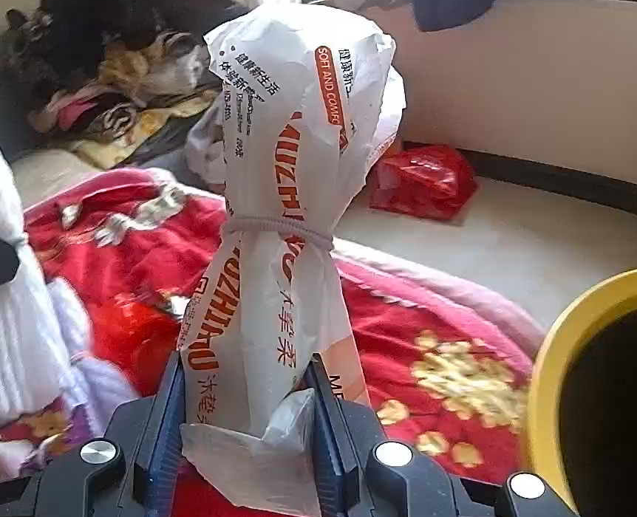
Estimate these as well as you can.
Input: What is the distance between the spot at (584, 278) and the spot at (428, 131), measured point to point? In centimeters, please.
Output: 84.5 centimetres
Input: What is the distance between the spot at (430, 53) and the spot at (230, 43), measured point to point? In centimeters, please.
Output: 152.1 centimetres
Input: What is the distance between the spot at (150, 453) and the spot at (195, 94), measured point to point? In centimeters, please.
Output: 181.5 centimetres
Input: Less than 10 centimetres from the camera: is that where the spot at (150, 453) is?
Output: Yes
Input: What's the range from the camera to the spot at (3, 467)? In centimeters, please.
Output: 22.6 centimetres
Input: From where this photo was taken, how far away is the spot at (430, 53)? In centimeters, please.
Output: 144.0 centimetres
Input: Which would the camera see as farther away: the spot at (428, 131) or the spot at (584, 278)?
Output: The spot at (428, 131)
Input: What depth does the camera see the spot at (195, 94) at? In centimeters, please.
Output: 169.0 centimetres
